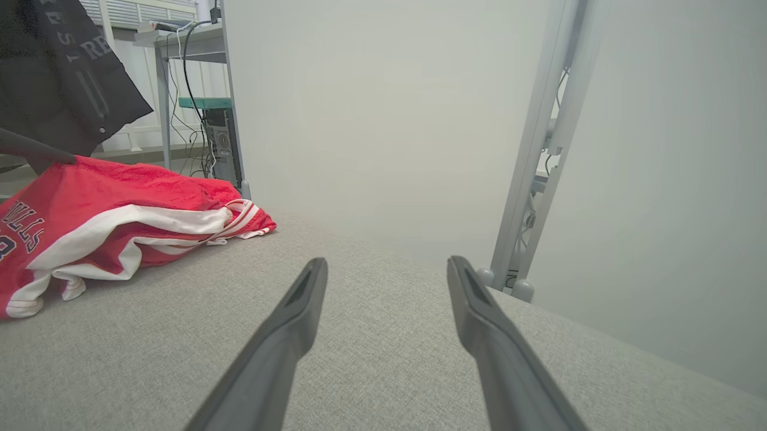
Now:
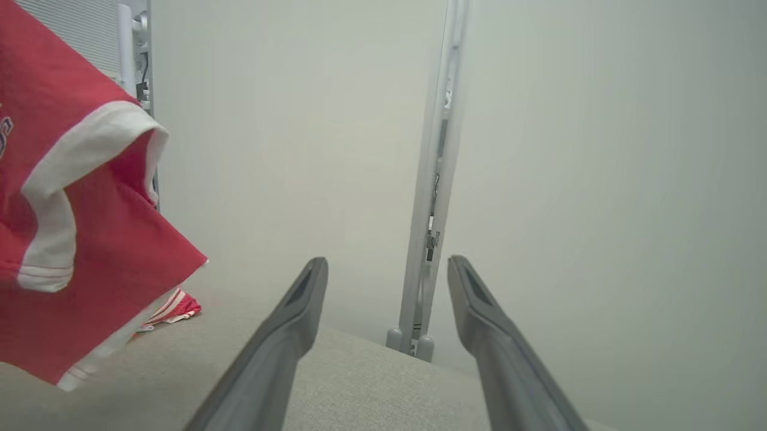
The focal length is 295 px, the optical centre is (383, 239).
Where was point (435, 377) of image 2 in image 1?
[570, 331]
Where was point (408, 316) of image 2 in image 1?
[503, 261]
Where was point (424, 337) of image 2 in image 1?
[522, 282]
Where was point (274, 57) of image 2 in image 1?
out of view
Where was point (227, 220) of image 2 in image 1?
[302, 145]
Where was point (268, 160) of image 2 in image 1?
[344, 69]
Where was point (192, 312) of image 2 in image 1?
[266, 229]
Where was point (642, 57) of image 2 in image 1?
out of view
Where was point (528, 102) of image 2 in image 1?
out of view
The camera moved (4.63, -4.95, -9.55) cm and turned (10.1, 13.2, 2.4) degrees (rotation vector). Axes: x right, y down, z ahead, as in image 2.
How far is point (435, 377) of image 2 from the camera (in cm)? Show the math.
Match in image 1: (570, 331)
Lens distortion: small
With the camera's turn undone = (570, 331) rotated by (-10.1, -13.2, -2.4) degrees = (499, 371)
Shift in x = 499 - 435 = 64 px
Pixels from centre = 499 - 383 = 116 px
Depth = (focal length * move right - pixels from centre * move ahead) / shift = (295 * 4.63 - 116 * (-9.55)) / 64 = (1365.85 - (-1107.8)) / 64 = 2473.65 / 64 = 38.7 cm
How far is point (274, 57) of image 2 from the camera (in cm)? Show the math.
Match in image 1: out of view, so can't triangulate
Depth ~ 71.2 cm
